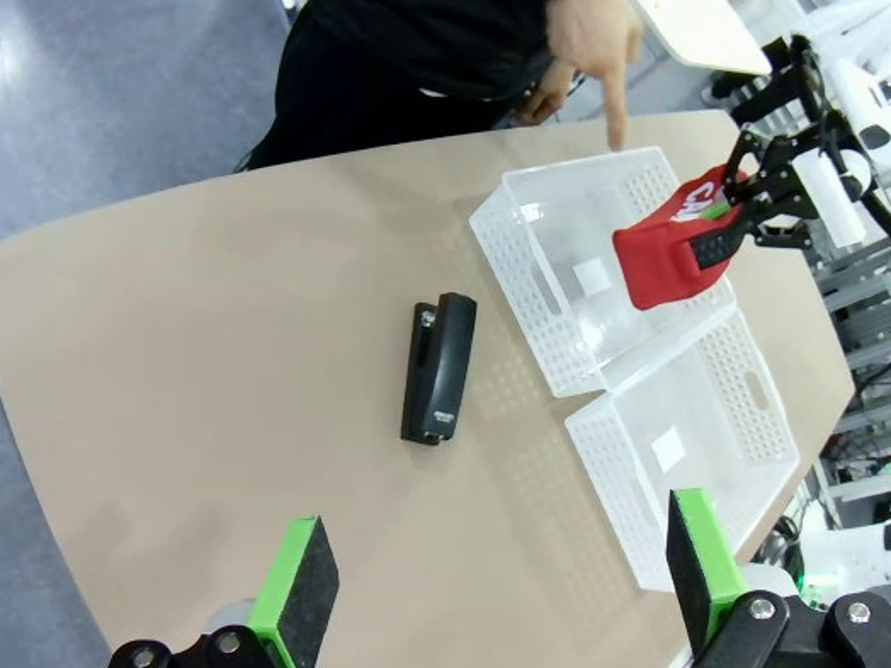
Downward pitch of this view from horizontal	53°
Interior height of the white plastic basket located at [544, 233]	71 millimetres
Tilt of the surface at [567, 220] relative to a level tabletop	1°
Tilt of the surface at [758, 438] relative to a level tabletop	83°
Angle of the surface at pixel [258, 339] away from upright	90°
